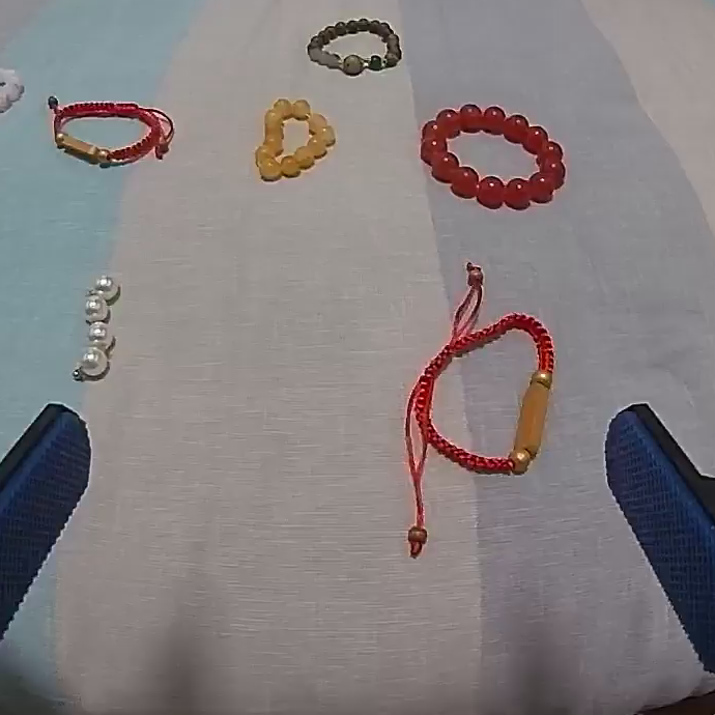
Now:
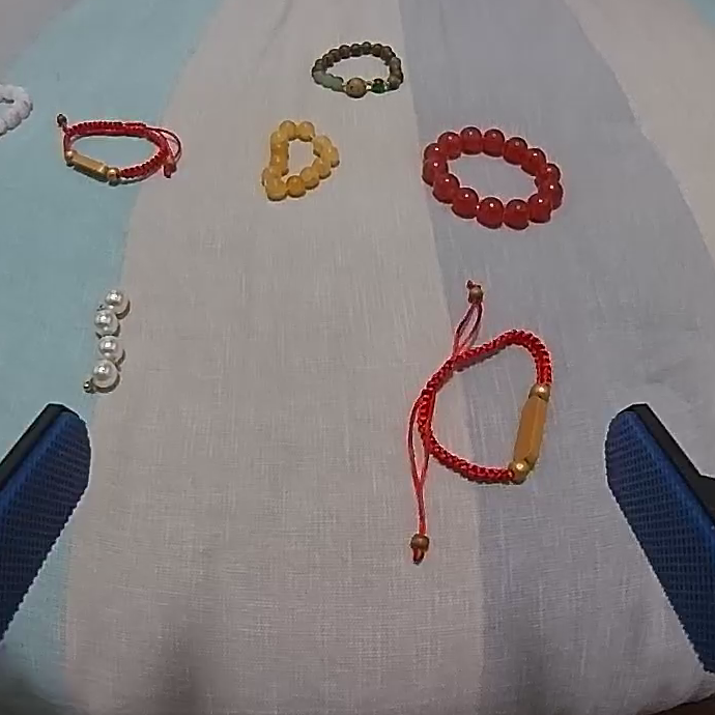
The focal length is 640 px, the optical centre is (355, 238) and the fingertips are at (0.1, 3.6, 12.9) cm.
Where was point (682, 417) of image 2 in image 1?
[684, 407]
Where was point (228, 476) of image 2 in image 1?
[219, 467]
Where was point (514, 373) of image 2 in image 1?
[514, 359]
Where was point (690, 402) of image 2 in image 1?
[692, 391]
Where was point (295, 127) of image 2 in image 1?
[290, 106]
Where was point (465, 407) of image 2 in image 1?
[463, 395]
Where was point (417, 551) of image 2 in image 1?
[414, 545]
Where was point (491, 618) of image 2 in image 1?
[489, 613]
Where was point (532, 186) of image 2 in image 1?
[533, 164]
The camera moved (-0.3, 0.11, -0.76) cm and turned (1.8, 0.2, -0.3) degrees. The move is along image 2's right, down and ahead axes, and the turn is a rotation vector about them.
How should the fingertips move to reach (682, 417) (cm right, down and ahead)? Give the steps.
Match in image 1: (684, 407)
Lens distortion: too large to triangulate
Estimated depth ≈ 23.6 cm
Right of the camera ≈ 13.7 cm
Down from the camera ≈ 7.5 cm
From the fingertips = (right, down, depth) - fingertips = (13.7, 7.5, 23.6) - (0.1, 3.6, 12.9) = (13.6, 3.9, 10.7) cm
Between the fingers? no
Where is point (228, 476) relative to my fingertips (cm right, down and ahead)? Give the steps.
Match in image 1: (219, 467)
Lens distortion: significant, but it mostly cancels in the depth
With the camera's turn undone = (219, 467) rotated by (-1.8, -0.2, 0.3) degrees = (214, 489)
Shift in x = 214 - 228 = -14 px
Pixels from centre = 214 - 355 = -141 px
Depth = (focal length * move right - pixels from centre * move ahead) / shift = (640 * (-0.3) - (-141) * (-0.76)) / (-14) = (-192 - 107.16) / (-14) = -299.16 / (-14) = 21.4 cm
Right of the camera ≈ -4.5 cm
Down from the camera ≈ 8.5 cm
From the fingertips = (right, down, depth) - fingertips = (-4.5, 8.5, 21.4) - (0.1, 3.6, 12.9) = (-4.6, 4.9, 8.5) cm
Between the fingers? no
